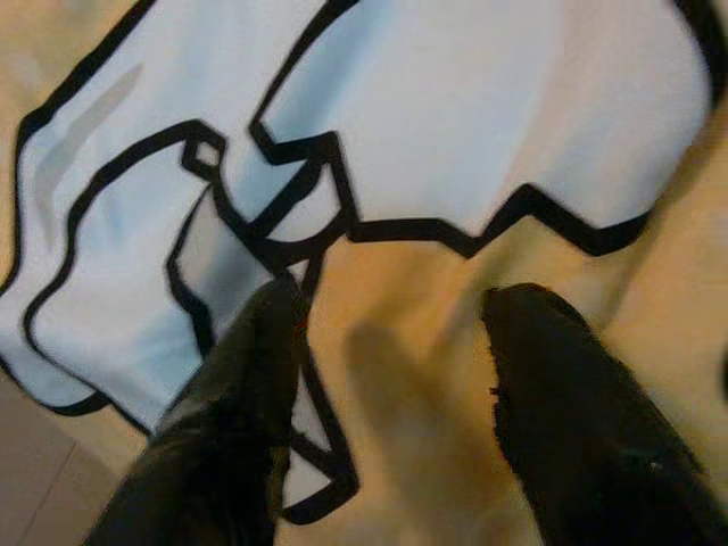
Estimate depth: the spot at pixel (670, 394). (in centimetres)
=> approximately 8.6cm
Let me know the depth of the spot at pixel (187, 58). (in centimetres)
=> approximately 14.2cm
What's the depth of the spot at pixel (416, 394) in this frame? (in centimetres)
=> approximately 11.1cm
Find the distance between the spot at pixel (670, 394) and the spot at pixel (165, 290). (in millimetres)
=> approximately 124mm
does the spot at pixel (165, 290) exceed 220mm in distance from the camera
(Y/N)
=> N
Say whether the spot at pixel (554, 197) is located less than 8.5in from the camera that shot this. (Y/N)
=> Y
